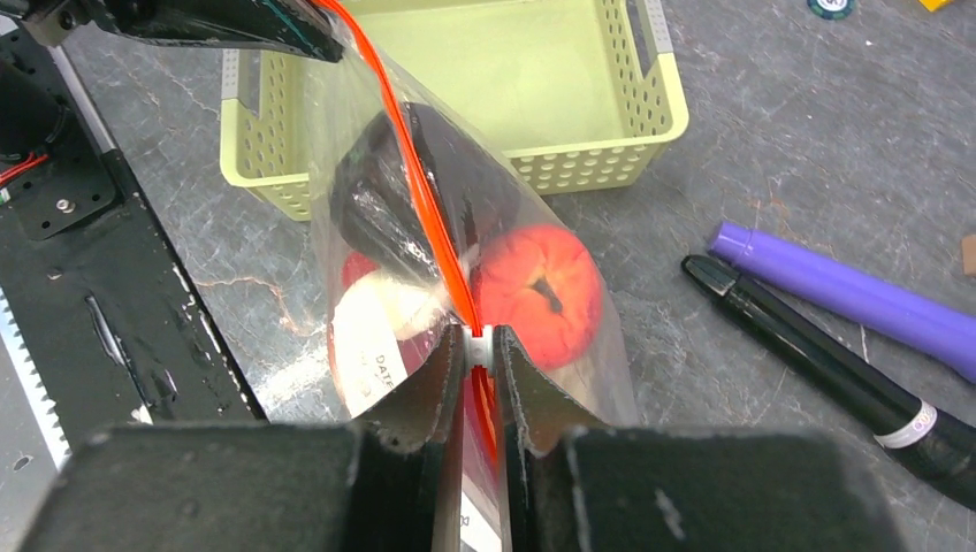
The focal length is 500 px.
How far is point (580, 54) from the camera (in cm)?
42.3
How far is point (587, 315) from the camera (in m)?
0.207
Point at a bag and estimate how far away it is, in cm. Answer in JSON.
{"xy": [445, 247], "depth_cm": 15.6}
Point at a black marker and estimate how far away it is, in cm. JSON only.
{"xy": [923, 437], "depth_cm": 30.0}
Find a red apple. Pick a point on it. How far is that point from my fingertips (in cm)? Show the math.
Where the fingertips would meet: at (480, 333), depth ≈ 15.0 cm
Red apple: at (536, 276), depth ≈ 20.6 cm
Ahead = object depth − fingertip depth = 20.6 − 15.0 = 5.6 cm
Right of the fingertips ≈ 2.3 cm
Down from the fingertips ≈ -1.7 cm
Total distance = √(ahead² + right² + down²) = √(5.6² + 2.3² + (-1.7)²) = 6.3 cm
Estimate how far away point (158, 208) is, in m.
0.387
